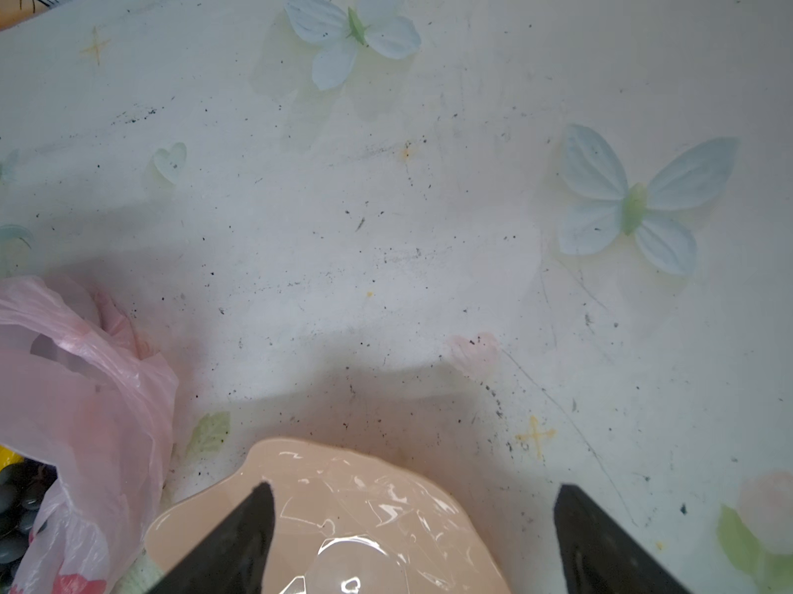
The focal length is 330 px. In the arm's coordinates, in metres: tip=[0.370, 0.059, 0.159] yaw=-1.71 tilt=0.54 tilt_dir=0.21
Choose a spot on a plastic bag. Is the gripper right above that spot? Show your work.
Plastic bag: pixel (53, 386)
Where the gripper would land: (452, 397)
Error right in the image: about -0.236 m
Error up in the image: about 0.013 m
Image right, in the arm's axes = (cos(yaw), sin(yaw)) = (cos(-1.71), sin(-1.71)) = (-0.139, -0.990)
Image up, in the arm's axes = (-sin(yaw), cos(yaw)) = (0.990, -0.139)
Move = error right * image right + error up * image up = -0.236 * (-0.139, -0.990) + 0.013 * (0.990, -0.139) = (0.046, 0.232) m
New position = tip + move = (0.370, 0.059) + (0.046, 0.232) = (0.416, 0.291) m
Length of the move = sqrt(0.046^2 + 0.232^2) = 0.237 m
Lined up (within 0.02 m)? 0.237 >= 0.02, so no
